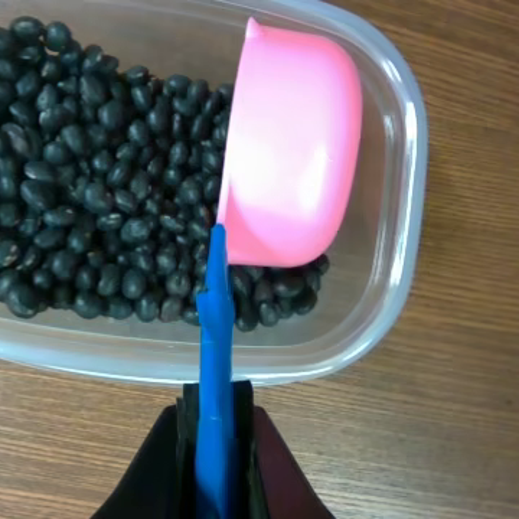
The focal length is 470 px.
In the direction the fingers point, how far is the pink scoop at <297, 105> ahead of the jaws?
0.058 meters

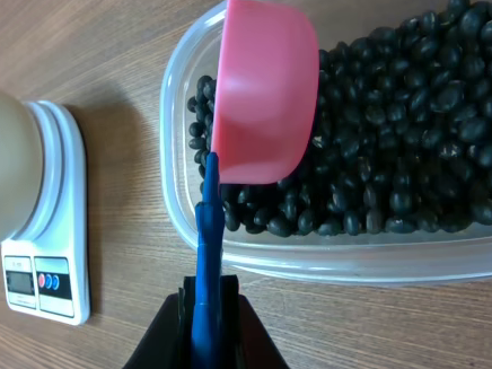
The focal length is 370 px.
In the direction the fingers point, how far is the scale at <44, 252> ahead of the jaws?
0.218 meters

